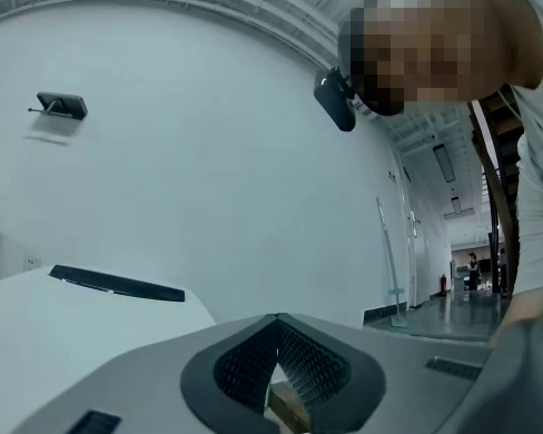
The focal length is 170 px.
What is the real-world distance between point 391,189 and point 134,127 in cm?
202.4

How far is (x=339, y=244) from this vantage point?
907 mm

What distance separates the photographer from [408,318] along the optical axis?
92.9cm

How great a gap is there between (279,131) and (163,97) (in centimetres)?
60.6

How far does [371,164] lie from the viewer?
138.9 cm

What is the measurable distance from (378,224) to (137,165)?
1528mm

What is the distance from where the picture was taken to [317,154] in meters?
1.00

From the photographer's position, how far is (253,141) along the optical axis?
78.3 cm

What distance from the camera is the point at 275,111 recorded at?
3.022 ft

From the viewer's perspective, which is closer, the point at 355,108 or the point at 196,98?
the point at 196,98

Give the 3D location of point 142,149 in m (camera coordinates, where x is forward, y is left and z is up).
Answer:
(0.531, 0.480, 0.263)

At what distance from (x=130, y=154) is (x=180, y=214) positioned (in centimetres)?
30.6

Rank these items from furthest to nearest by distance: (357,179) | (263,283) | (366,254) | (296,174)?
(357,179), (366,254), (296,174), (263,283)

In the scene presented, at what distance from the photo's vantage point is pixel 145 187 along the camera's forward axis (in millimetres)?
510

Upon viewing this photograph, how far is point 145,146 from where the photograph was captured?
0.54m

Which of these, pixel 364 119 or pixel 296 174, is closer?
pixel 296 174

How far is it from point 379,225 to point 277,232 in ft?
3.22

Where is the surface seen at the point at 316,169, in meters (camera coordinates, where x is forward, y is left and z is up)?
(0.959, -0.262, 0.281)

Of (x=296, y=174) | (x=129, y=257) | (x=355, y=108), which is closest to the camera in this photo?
(x=129, y=257)

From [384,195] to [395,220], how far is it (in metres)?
0.28

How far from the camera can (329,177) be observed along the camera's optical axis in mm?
1006

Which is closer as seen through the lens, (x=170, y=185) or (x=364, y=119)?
(x=170, y=185)

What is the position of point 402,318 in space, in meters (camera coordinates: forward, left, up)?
(0.926, -0.989, -0.746)
